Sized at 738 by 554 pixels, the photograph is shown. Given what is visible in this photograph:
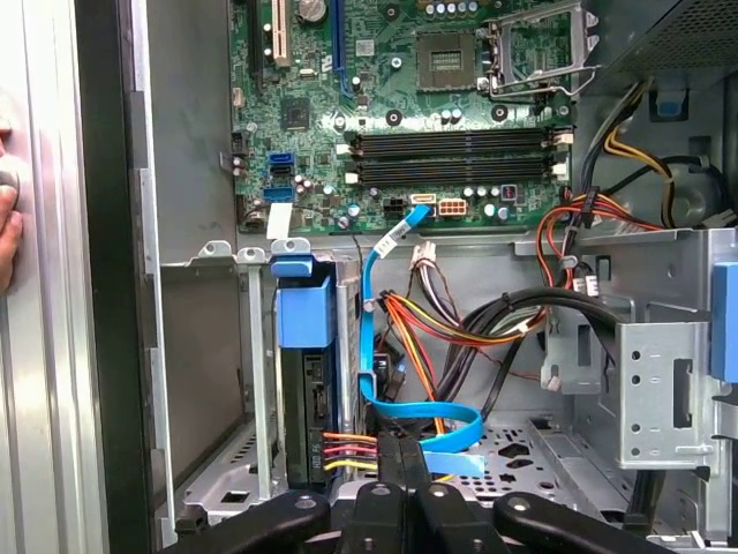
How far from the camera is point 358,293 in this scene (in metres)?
0.265

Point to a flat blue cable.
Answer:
(367, 345)

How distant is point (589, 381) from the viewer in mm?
290

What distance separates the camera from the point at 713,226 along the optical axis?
0.310 meters

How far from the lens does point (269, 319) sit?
0.215m

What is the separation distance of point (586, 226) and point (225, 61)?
0.286m

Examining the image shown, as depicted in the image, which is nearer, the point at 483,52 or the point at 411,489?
the point at 411,489

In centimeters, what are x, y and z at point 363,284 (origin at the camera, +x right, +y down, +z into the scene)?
(-0.3, 0.1, 29.0)

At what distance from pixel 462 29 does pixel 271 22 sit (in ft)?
0.457

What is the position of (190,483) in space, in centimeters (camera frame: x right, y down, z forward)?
(-9.2, 10.3, 23.3)

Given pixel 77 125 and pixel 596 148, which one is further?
pixel 77 125

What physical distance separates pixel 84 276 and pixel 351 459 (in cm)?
30.2

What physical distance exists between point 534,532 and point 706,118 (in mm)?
352

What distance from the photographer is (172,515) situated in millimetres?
202

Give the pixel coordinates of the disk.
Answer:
(308, 398)

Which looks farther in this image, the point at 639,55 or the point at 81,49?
the point at 639,55

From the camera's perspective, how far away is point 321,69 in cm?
33.7

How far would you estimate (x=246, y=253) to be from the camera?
202 mm

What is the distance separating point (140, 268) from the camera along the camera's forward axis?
0.195 metres
